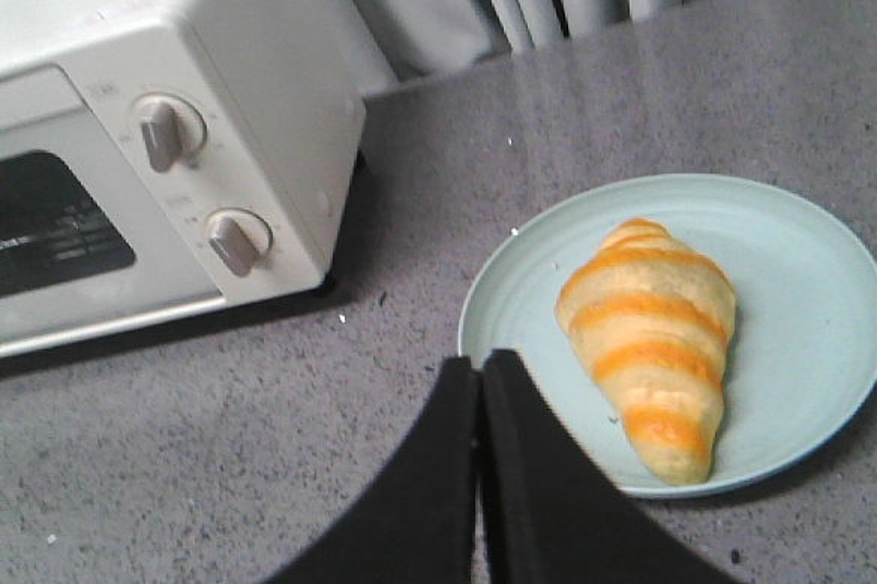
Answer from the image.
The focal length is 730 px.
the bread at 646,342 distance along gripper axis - 7.0 inches
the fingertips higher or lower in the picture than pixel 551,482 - higher
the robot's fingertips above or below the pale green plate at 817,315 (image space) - below
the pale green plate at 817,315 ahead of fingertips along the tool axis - 8.2 inches
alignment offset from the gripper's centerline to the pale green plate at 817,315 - 6.3 inches to the right and 3.9 inches down
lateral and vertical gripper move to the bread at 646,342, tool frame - 2.8 inches to the right and 3.7 inches down
